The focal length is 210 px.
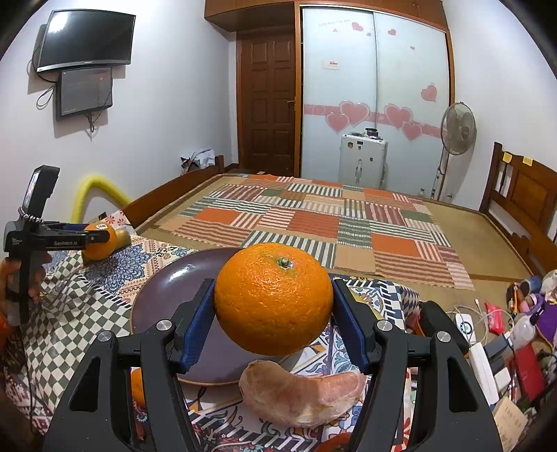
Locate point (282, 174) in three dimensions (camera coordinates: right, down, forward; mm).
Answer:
(131, -742, 2773)

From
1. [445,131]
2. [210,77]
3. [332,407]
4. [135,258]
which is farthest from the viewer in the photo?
[210,77]

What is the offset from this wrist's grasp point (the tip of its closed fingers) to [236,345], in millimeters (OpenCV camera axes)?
(-34, 71, 49)

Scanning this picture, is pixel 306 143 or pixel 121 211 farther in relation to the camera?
pixel 306 143

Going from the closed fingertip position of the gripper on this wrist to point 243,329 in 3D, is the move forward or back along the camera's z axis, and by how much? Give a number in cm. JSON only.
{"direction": "back", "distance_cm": 4.4}

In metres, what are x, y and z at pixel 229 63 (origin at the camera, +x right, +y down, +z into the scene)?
(-0.571, -2.231, 2.181)

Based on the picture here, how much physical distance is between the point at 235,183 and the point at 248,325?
47.08 inches

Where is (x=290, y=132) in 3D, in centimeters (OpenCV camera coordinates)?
(22.7, -121.3, 247.5)

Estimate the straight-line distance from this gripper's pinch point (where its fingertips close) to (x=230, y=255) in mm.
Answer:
173

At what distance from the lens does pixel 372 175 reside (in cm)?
153.1

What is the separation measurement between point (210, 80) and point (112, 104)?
56.81 inches

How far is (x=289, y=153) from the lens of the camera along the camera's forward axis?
261.0 cm

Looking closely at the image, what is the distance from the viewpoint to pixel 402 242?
67.9 centimetres

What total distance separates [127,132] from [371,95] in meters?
2.04

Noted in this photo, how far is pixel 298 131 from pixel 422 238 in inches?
61.54

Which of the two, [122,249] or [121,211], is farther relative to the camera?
[121,211]

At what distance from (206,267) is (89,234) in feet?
0.59

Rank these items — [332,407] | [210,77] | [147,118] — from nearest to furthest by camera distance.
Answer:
[332,407] < [147,118] < [210,77]

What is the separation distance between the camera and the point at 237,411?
5.05 inches

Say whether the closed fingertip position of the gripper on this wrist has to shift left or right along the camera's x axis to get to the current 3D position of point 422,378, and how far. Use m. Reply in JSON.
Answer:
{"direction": "right", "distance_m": 0.056}

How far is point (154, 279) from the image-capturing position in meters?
0.24

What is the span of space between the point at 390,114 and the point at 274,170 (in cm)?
165.4

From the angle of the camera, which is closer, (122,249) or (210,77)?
(122,249)

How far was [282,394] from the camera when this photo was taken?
0.12m

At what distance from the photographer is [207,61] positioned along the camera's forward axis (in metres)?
1.77

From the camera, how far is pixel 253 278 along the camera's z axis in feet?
0.30

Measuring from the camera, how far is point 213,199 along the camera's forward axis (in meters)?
1.01
